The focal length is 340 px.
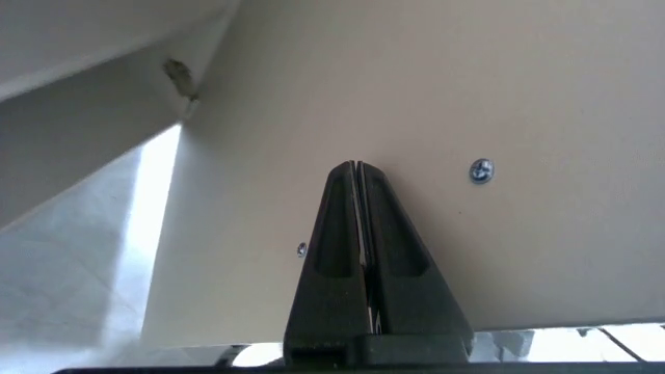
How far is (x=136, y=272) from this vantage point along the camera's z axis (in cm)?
62.7

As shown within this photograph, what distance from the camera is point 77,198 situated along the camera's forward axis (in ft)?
1.961

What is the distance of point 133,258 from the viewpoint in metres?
0.630

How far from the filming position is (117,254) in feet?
2.017

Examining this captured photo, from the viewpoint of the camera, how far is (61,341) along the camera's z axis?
1.734ft

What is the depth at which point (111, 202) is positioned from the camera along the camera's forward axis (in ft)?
2.067

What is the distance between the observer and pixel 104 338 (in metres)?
0.567

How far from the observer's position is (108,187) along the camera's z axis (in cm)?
63.0
